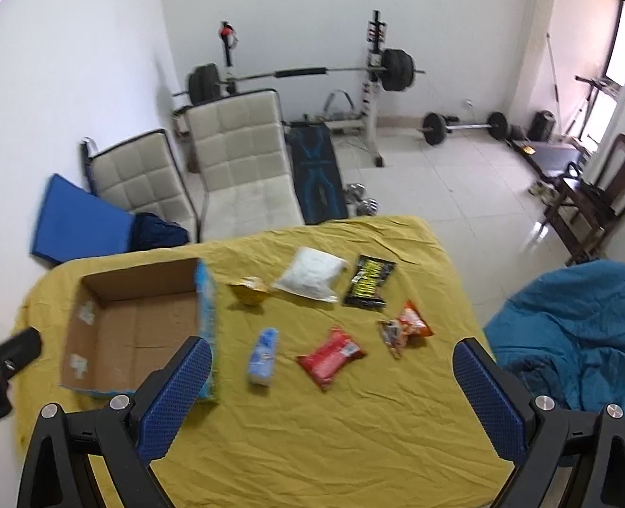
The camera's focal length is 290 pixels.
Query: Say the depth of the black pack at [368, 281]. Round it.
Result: 59 cm
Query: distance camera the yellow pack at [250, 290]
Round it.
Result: 55 cm
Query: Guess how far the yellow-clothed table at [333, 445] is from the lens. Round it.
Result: 42 cm
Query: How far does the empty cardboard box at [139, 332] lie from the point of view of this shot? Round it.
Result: 55 cm
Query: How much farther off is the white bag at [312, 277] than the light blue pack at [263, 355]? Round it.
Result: 10 cm
